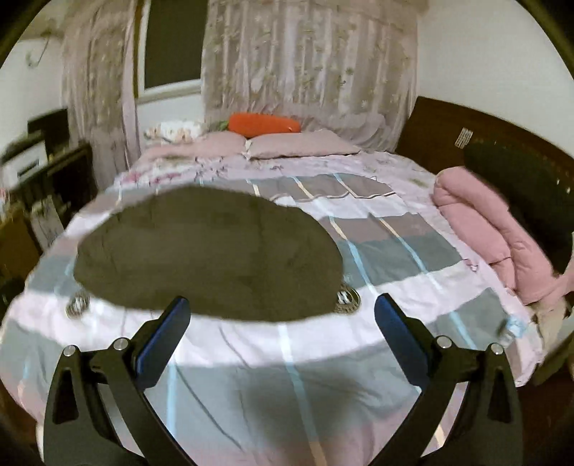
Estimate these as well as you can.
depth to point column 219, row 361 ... 31.6 centimetres
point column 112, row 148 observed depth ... 121.3 centimetres
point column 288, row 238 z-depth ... 42.8 centimetres
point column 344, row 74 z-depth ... 126.6 centimetres
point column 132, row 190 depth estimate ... 80.6 centimetres
